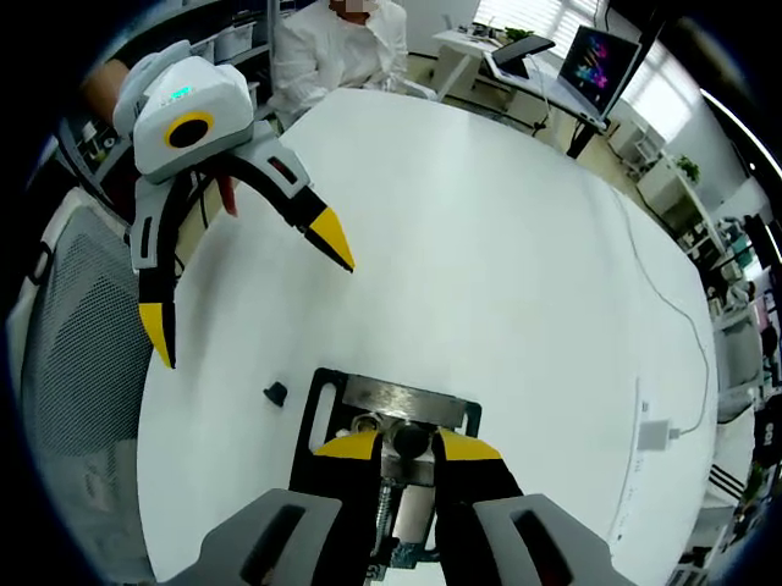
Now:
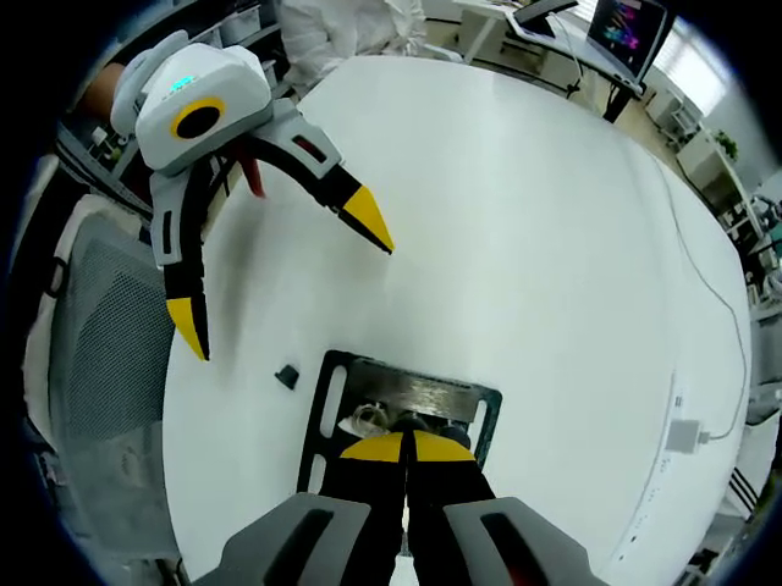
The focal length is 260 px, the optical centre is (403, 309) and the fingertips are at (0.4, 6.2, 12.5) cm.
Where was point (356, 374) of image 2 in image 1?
[352, 387]
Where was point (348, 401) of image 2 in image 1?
[341, 414]
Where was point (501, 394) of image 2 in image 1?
[480, 406]
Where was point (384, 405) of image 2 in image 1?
[379, 415]
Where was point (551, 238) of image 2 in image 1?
[515, 263]
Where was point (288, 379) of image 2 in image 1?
[277, 396]
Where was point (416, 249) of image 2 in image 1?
[389, 271]
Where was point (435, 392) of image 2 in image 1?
[423, 401]
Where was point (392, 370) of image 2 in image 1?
[383, 381]
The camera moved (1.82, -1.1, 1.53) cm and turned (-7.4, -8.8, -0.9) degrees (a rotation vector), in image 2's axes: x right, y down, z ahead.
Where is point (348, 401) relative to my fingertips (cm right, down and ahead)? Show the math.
In image 1: (341, 414)
Lens distortion: too large to triangulate
Depth by eye ≈ 16.2 cm
Right of the camera ≈ -3.6 cm
Down from the camera ≈ 6.1 cm
From the fingertips = (right, down, depth) - fingertips = (-3.6, 6.1, 16.2) - (0.4, 6.2, 12.5) = (-4.0, -0.1, 3.7) cm
Would the fingertips close on that exact spot? no
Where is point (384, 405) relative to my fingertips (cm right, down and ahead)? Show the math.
In image 1: (379, 415)
Lens distortion: small
Without the rotation = (379, 415) rotated by (7.4, 8.8, 0.9) degrees = (418, 377)
Parallax in x = 418 - 384 = 34 px
Pixels from centre = 418 - 403 = 15 px
Depth = (focal length × move right - pixels from centre × move ahead) / parallax = (260 × 1.82 - 15 × 1.53) / 34 = (473.2 - 22.95) / 34 = 450.25 / 34 = 13.2 cm
Right of the camera ≈ -1.0 cm
Down from the camera ≈ 5.2 cm
From the fingertips = (right, down, depth) - fingertips = (-1.0, 5.2, 13.2) - (0.4, 6.2, 12.5) = (-1.4, -1.0, 0.7) cm
Would the fingertips close on that exact spot? maybe
